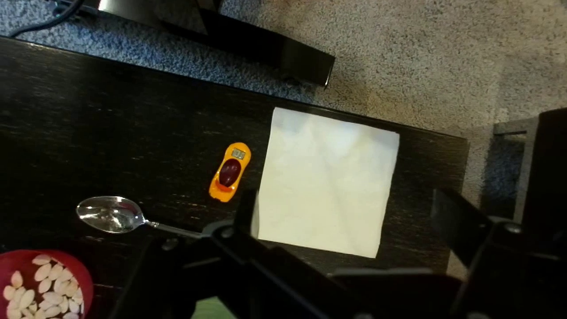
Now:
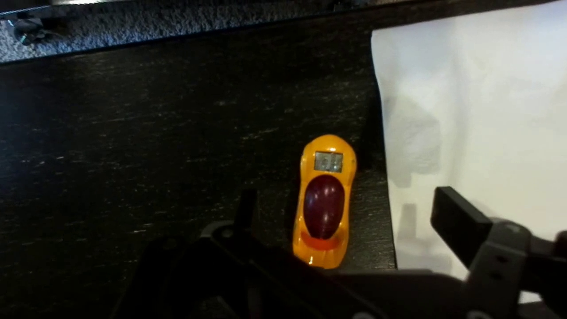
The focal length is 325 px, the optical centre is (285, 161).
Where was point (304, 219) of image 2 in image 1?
[218, 176]
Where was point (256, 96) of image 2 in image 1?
[216, 116]
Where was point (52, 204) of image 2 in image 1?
[94, 131]
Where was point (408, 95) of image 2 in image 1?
[282, 138]
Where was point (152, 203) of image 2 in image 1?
[148, 147]
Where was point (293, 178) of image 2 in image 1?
[221, 157]
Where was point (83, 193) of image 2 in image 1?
[114, 131]
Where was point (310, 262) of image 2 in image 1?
[214, 194]
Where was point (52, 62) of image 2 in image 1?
[126, 66]
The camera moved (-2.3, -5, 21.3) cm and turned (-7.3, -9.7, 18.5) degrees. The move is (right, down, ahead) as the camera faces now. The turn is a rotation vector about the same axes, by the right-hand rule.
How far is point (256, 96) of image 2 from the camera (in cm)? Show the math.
Match in image 1: (216, 116)
Lens distortion: small
Without the rotation = (216, 116) rotated by (7.3, 9.7, -18.5) degrees = (253, 91)
Shift in y = 91 − 96 = -5 px, too small to triangulate
Depth by eye ≈ 18.3 cm
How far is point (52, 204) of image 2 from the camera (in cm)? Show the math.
Match in image 1: (94, 131)
Lens distortion: small
Without the rotation = (94, 131) rotated by (7.3, 9.7, -18.5) degrees = (154, 143)
Shift in x = 154 − 52 = 102 px
Pixels from centre = 154 − 285 = -131 px
Depth = (focal length × move right − pixels from centre × move ahead) ÷ shift = (325 × (-2.3) − (-131) × 21.3) ÷ 102 = (-747.5 − (-2790.3)) ÷ 102 = 2042.8 ÷ 102 = 20.0 cm
